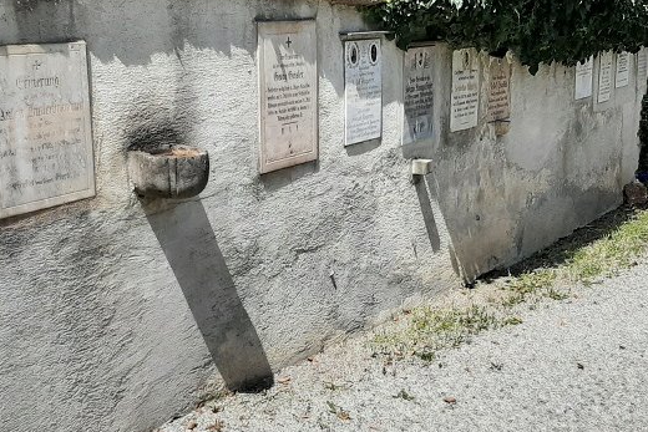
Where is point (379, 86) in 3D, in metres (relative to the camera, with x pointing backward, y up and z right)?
(-6.75, 0.90, 0.38)

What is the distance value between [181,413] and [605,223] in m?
6.85

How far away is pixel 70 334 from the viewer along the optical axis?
460 centimetres

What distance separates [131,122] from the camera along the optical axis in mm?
4799

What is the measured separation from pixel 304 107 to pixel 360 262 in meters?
1.31

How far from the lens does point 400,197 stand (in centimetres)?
717

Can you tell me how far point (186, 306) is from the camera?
17.3 feet

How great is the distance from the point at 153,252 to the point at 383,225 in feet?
7.71

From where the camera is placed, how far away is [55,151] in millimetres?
4377

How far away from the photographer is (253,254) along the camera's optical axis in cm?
572

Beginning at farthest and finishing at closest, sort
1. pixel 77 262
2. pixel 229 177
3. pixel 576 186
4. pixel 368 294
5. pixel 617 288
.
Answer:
pixel 576 186 > pixel 617 288 > pixel 368 294 > pixel 229 177 > pixel 77 262

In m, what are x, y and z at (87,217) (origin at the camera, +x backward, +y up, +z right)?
(-4.63, -0.01, -1.13)

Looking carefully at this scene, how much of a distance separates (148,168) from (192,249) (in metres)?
0.73

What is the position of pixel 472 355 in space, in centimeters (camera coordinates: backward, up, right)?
(-659, -95, 101)

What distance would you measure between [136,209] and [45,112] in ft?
2.57

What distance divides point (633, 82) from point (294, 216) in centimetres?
678

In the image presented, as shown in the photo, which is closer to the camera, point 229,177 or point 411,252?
point 229,177

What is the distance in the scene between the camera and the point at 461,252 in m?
8.08

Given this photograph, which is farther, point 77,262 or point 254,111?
point 254,111

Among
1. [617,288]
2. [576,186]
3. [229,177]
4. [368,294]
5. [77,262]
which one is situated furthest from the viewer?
[576,186]

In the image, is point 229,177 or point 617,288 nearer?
point 229,177

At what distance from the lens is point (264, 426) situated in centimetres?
538

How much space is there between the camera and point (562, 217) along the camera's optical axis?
10095mm
